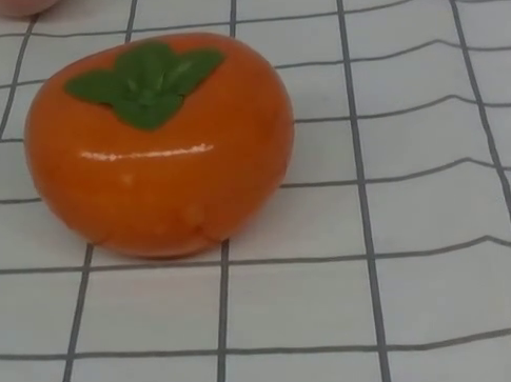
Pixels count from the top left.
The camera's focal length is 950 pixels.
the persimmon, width Close to 0.084 m.
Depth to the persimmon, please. 0.284 m.
